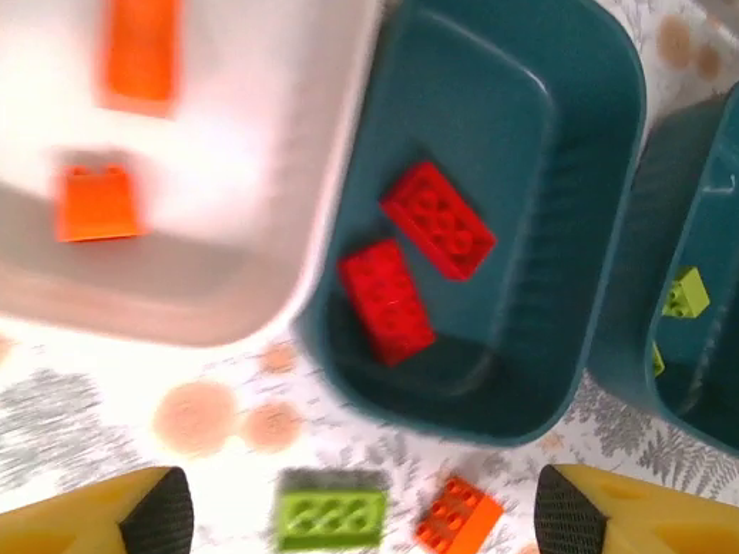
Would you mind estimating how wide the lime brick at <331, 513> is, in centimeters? Around 3 cm
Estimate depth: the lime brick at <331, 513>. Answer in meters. Around 0.30 m
